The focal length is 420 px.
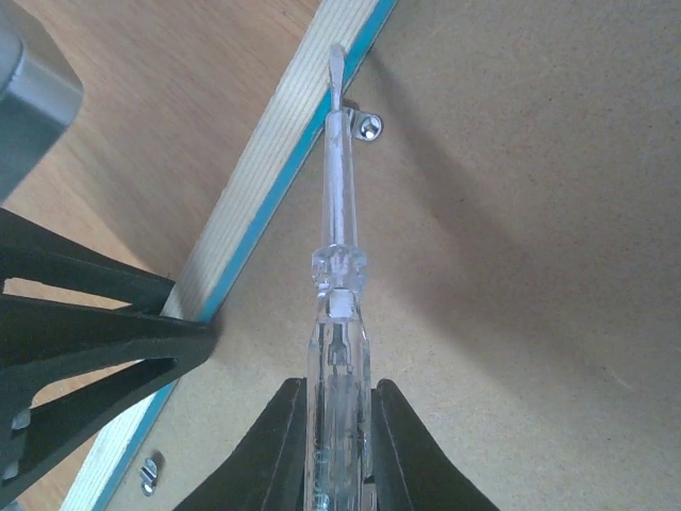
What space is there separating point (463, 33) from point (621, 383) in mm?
97

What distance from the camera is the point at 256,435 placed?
6.3 cm

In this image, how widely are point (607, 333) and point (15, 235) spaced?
15.7 cm

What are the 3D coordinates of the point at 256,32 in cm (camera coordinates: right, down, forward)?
(-2.7, -7.5, 14.2)

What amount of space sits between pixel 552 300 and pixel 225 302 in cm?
10.5

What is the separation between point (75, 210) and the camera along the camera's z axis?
19.3cm

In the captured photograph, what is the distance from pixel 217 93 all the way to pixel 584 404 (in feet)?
0.496

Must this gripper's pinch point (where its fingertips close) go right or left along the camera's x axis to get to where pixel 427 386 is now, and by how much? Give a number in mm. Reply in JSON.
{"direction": "right", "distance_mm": 26}

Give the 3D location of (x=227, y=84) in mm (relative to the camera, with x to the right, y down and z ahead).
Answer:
(-40, -60, 149)

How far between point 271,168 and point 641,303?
4.05 inches

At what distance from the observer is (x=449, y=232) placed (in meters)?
0.115

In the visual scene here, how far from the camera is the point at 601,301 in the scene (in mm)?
102

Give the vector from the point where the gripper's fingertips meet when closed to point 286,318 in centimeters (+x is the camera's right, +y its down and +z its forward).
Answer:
(-1.8, -1.2, 4.5)

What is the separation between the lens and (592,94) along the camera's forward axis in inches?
3.85

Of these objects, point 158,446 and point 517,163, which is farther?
point 158,446

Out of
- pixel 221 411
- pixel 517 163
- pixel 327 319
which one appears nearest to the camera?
pixel 327 319

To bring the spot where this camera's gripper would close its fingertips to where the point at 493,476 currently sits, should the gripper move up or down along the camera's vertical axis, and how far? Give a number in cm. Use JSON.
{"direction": "down", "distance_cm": 3.0}

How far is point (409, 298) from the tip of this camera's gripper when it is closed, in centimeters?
3.9

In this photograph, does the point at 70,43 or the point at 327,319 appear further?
the point at 70,43

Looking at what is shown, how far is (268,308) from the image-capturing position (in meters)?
0.143

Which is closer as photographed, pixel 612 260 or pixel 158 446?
pixel 612 260

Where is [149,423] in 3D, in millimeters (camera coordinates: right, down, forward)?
(-78, 71, 173)

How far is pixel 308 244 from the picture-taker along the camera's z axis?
134 millimetres

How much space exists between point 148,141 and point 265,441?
146mm

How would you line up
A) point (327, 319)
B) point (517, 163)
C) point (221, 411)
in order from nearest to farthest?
point (327, 319) → point (517, 163) → point (221, 411)

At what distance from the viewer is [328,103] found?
12.1cm

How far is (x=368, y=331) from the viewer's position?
12.8 cm
